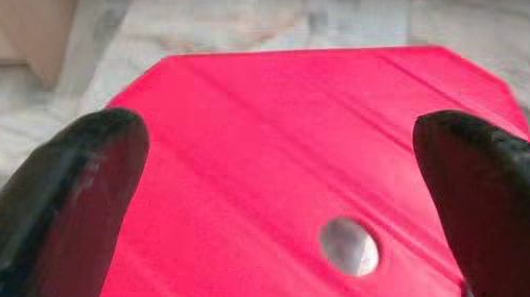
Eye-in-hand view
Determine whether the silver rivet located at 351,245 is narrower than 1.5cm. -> Nope
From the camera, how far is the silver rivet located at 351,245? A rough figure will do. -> The silver rivet located at 351,245 sits about 21cm away.
